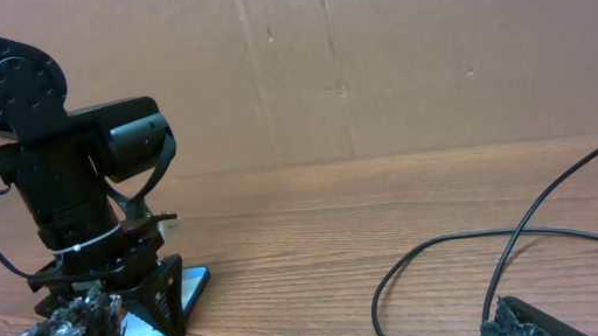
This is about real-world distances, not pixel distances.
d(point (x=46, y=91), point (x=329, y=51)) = 41.3 cm
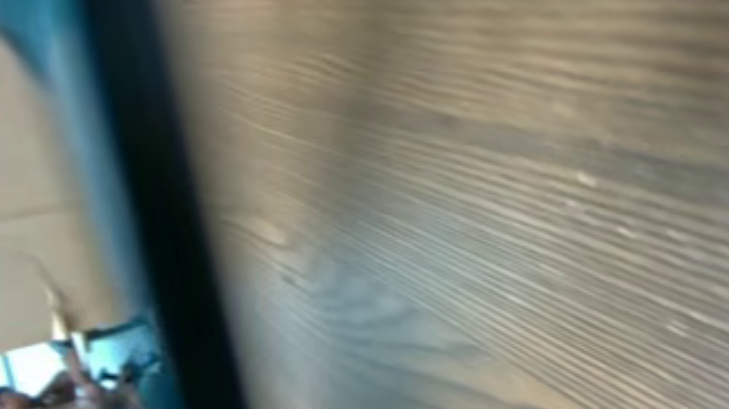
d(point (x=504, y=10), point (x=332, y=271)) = 19.7 cm
